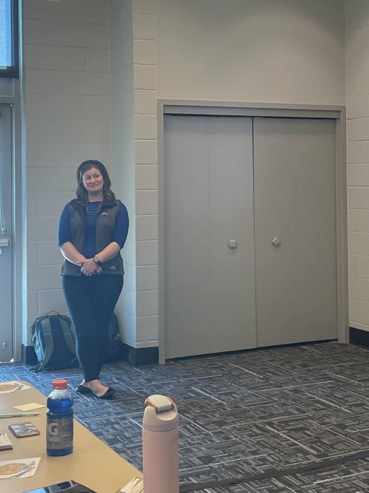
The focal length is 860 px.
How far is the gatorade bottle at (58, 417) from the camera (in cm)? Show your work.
Endpoints: (59, 379), (59, 456)
Actual size ≈ 20.6 cm
Size in the image = 456 − 379 = 77 px
Depth = focal length × actual size / size in the image = 860 × 20.6 / 77 = 230.1 cm
